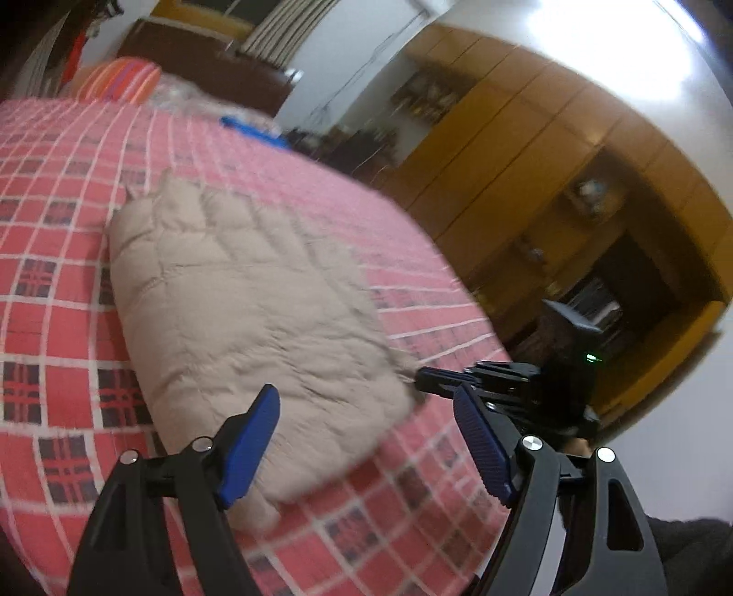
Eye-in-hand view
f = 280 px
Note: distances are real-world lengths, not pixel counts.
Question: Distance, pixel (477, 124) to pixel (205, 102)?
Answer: about 2130 millimetres

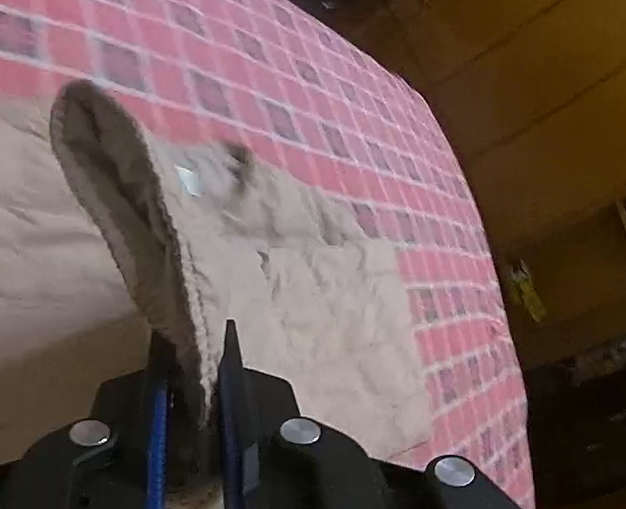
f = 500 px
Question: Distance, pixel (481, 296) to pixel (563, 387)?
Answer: about 2317 millimetres

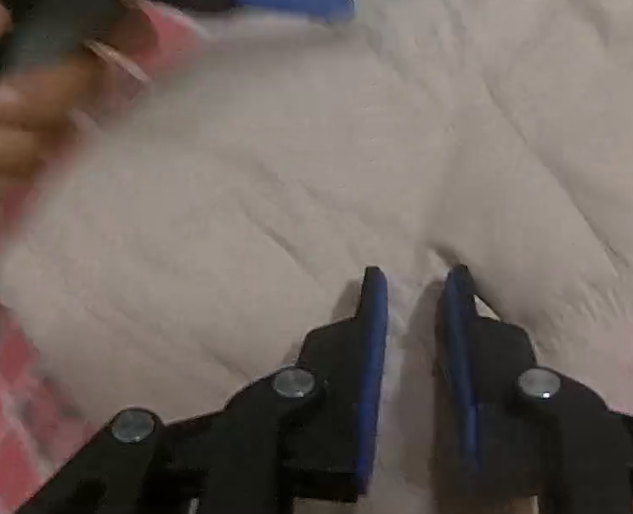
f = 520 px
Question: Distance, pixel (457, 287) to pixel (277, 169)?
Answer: about 73 millimetres

